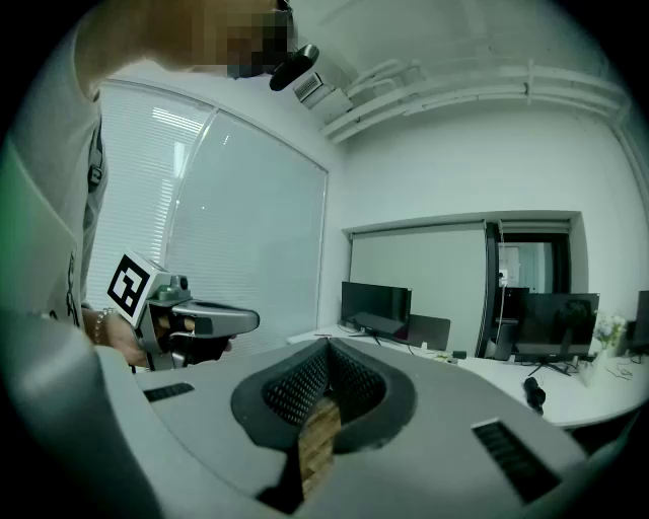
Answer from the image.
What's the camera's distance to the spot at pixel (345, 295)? ~1.46 m.
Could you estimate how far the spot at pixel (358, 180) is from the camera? ~1.70 m.
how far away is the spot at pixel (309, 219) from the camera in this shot ~1.47 m.
